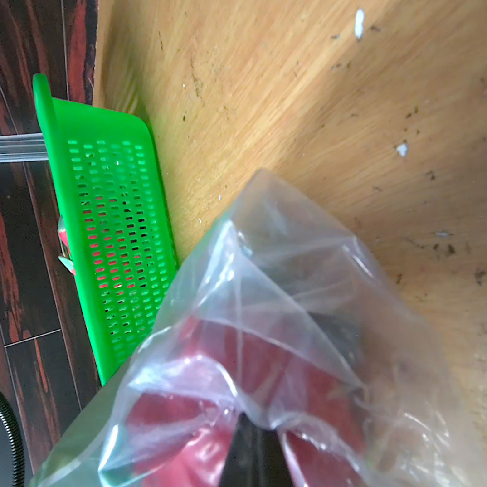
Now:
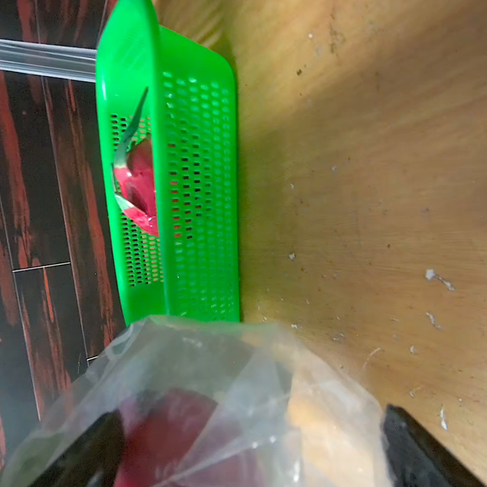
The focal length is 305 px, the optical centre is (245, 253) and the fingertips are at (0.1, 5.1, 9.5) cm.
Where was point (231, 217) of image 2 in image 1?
[166, 260]
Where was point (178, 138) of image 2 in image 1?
[92, 196]
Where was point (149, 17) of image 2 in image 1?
[44, 97]
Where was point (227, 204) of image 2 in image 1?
[158, 248]
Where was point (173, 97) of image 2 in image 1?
[81, 161]
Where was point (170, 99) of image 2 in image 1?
[77, 162]
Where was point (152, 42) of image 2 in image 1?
[47, 116]
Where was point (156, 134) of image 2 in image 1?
[63, 196]
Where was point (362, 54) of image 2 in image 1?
[213, 92]
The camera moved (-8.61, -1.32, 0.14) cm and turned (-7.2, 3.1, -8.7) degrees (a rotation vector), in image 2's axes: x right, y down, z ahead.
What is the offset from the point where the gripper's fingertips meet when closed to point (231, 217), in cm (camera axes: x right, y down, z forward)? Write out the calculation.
Match in image 1: (166, 260)
Lens distortion: small
With the camera's turn undone = (166, 260) rotated by (7.2, -3.1, 8.7) degrees = (150, 208)
Disparity in x = 150 - 231 = -81 px
Pixels from centre = 150 - 245 = -95 px
Depth = (focal length * move right - pixels from centre * move ahead) / disparity = (305 * (-8.61) - (-95) * 0.14) / (-81) = (-2626.05 - (-13.3)) / (-81) = -2612.75 / (-81) = 32.3 cm
Right of the camera ~ -1.5 cm
Down from the camera ~ -3.6 cm
Offset = (right, down, depth) - fingertips = (-1.5, -3.6, 32.3) - (0.1, 5.1, 9.5) = (-1.6, -8.7, 22.8) cm
Between the fingers? no
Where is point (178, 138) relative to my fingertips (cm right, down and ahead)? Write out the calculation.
Match in image 1: (92, 196)
Lens distortion: small
With the camera's turn undone = (92, 196) rotated by (7.2, -3.1, 8.7) degrees = (79, 127)
Disparity in x = 79 - 178 = -99 px
Pixels from centre = 79 - 245 = -166 px
Depth = (focal length * move right - pixels from centre * move ahead) / disparity = (305 * (-8.61) - (-166) * 0.14) / (-99) = (-2626.05 - (-23.24)) / (-99) = -2602.81 / (-99) = 26.3 cm
Right of the camera ~ -5.8 cm
Down from the camera ~ -9.3 cm
Offset = (right, down, depth) - fingertips = (-5.8, -9.3, 26.3) - (0.1, 5.1, 9.5) = (-5.9, -14.4, 16.8) cm
Between the fingers? no
